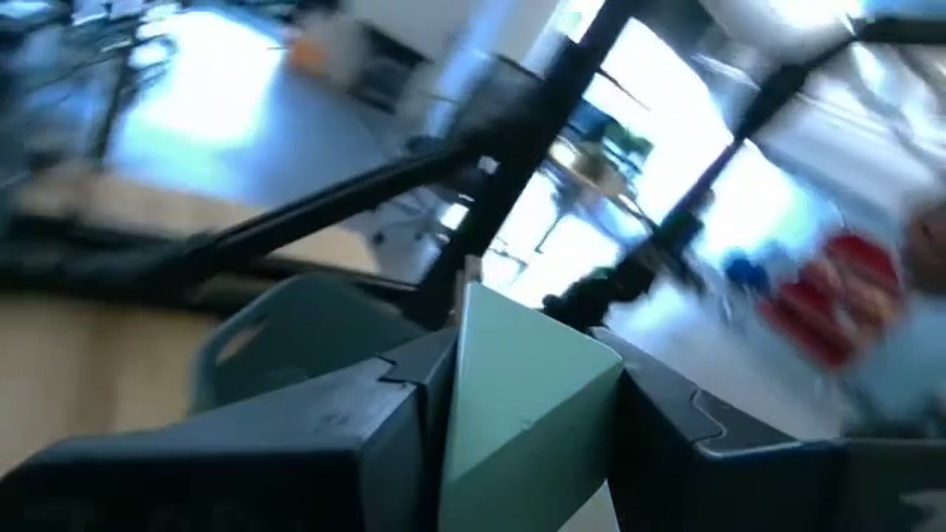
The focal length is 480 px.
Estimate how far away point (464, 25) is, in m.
3.861
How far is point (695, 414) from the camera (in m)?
0.066
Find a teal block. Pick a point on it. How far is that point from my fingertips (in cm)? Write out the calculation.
Where the fingertips would meet: pixel (522, 354), depth ≈ 11.0 cm
Teal block: pixel (526, 455), depth ≈ 7.9 cm
Ahead = object depth - fingertip depth = 7.9 - 11.0 = -3.1 cm
Right of the fingertips ≈ -0.2 cm
Down from the fingertips ≈ 1.2 cm
Distance = sqrt(ahead^2 + right^2 + down^2) = sqrt((-3.1)^2 + (-0.2)^2 + 1.2^2) = 3.3 cm
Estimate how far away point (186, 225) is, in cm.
42.3
